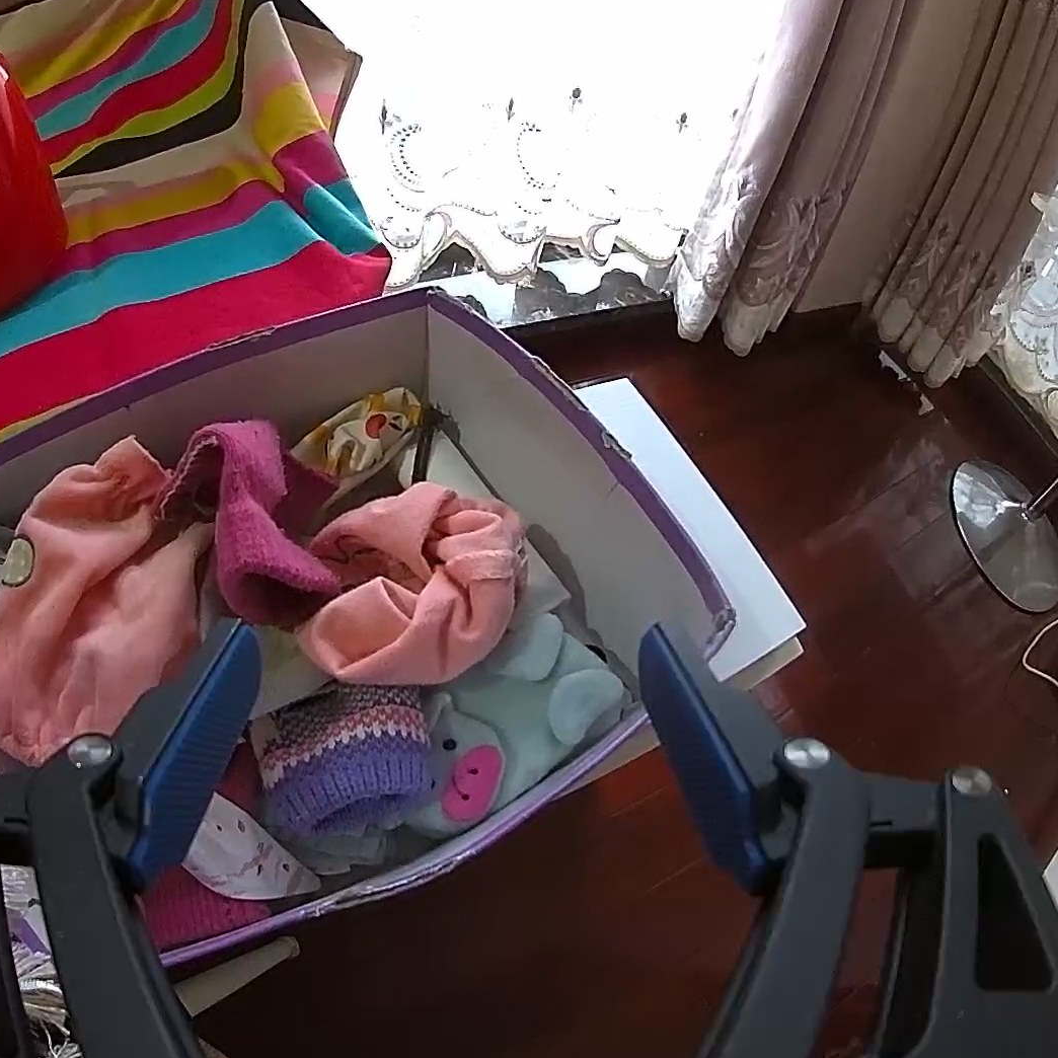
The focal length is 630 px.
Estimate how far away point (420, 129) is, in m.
0.85
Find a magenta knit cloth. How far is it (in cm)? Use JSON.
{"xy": [236, 474], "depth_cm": 22.8}
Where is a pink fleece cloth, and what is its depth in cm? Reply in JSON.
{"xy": [433, 561], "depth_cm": 26.8}
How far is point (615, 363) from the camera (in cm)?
125.0
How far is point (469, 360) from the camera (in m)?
0.34
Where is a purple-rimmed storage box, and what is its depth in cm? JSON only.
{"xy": [545, 456], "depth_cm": 31.9}
